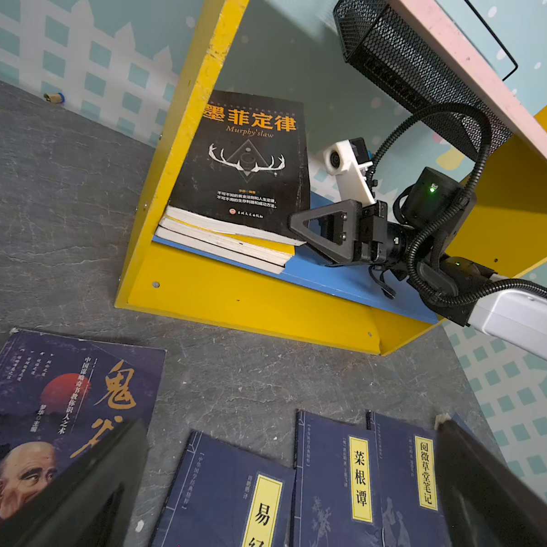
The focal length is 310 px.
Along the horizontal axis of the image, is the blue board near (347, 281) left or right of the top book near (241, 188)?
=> right
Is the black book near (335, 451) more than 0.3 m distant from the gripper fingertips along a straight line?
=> Yes
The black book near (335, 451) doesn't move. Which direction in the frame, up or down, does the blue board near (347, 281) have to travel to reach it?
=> down
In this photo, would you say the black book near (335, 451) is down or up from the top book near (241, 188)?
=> down
